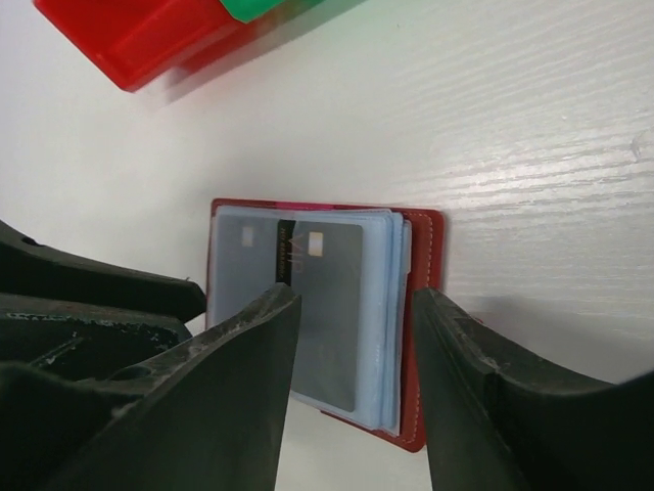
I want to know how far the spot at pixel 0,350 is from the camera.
roughly 0.159 meters
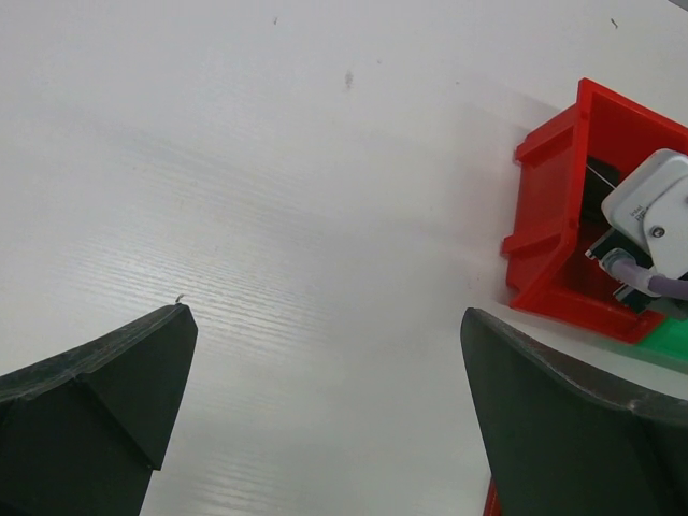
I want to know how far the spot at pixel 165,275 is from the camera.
roughly 0.306 meters
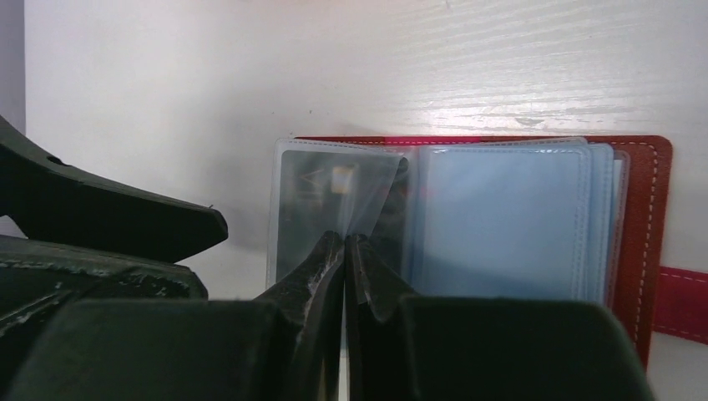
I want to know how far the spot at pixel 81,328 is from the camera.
roughly 0.032 meters
